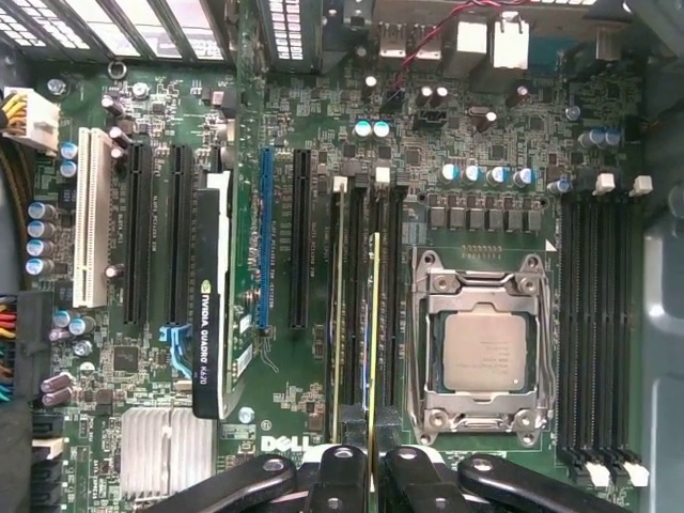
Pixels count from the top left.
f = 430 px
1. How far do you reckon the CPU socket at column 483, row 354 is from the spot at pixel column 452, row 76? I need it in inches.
5.7 inches
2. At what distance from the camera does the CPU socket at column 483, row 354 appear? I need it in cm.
21.7 centimetres
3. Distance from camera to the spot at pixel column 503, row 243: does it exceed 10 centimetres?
yes
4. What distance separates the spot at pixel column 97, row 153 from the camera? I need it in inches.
7.9 inches
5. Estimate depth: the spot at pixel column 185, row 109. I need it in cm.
21.7 centimetres
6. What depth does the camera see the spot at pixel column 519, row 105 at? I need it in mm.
228 millimetres
